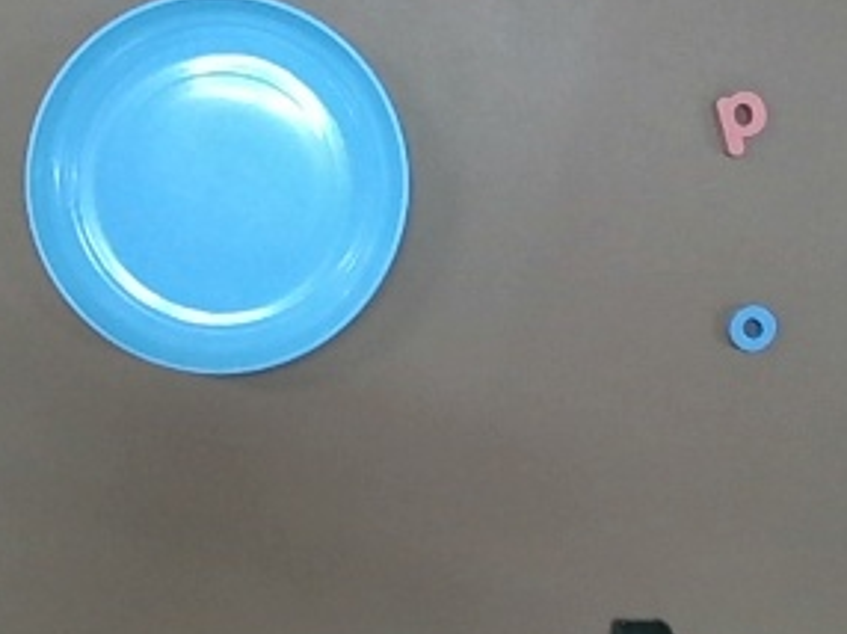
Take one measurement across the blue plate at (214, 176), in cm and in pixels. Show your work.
Physical size ≈ 19.7 cm
Edge pixels: (25, 182), (407, 182)
Size in pixels = 407 − 25 = 382 px
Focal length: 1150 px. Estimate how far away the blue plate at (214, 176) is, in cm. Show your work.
Depth = focal length × physical size ÷ size in pixels = 1150 × 19.7 ÷ 382 = 59.3 cm
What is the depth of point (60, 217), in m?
0.601
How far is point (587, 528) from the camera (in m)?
0.630
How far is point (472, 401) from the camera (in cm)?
62.5
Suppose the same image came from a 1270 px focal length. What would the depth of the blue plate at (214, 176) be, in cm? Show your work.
Depth = focal length × physical size ÷ size in pixels = 1270 × 19.7 ÷ 382 = 65.5 cm
